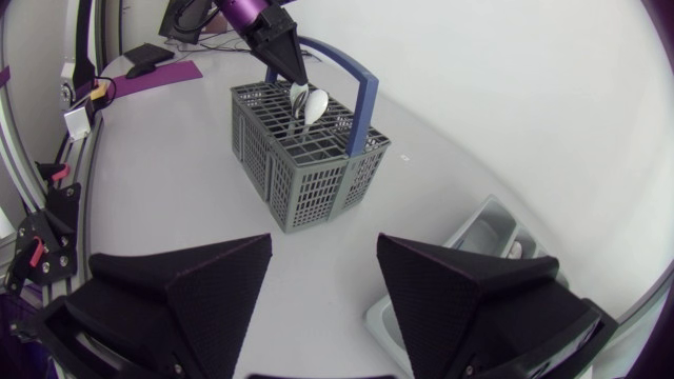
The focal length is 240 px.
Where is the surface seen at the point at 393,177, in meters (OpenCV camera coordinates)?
(0.128, 0.000, 0.457)

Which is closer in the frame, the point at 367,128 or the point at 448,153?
the point at 367,128

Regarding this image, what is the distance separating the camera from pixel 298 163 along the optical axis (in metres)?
0.24

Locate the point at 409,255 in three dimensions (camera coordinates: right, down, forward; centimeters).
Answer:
(3.0, 2.8, 8.1)

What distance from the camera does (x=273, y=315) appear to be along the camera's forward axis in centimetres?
22.4

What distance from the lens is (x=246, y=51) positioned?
37.88 inches

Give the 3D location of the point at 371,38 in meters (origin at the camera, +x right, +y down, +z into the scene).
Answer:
(0.166, -0.529, 0.793)

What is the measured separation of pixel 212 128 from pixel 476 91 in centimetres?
70.3

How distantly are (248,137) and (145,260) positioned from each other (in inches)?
11.27

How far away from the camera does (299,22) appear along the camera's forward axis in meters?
1.07

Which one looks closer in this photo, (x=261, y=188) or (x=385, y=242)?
(x=385, y=242)

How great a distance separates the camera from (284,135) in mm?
276

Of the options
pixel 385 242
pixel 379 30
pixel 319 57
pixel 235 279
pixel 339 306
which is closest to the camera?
pixel 235 279

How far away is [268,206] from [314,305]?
15.5 cm

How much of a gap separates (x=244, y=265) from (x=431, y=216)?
383 millimetres

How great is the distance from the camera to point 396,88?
2.600 ft

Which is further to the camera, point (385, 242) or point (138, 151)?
point (138, 151)

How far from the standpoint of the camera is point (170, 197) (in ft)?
0.99

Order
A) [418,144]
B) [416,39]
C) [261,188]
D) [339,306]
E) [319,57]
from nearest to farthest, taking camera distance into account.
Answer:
[339,306] → [261,188] → [418,144] → [416,39] → [319,57]

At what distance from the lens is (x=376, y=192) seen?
415mm

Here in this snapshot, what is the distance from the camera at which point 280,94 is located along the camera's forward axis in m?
0.35

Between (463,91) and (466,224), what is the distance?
1.574 ft

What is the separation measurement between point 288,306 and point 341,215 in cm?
16.2
